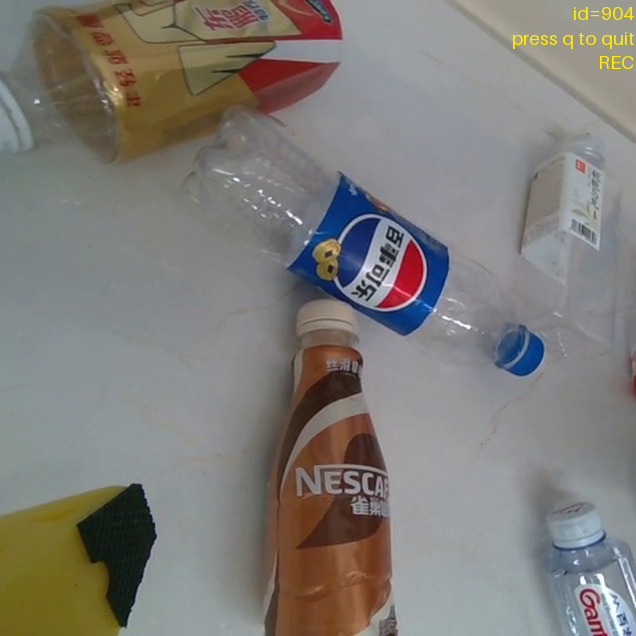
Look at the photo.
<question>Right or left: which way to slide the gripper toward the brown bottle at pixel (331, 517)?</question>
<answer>left</answer>
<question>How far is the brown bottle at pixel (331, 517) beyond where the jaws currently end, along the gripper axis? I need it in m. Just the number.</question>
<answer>0.086</answer>
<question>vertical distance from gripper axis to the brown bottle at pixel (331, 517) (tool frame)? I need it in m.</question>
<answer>down 0.093</answer>
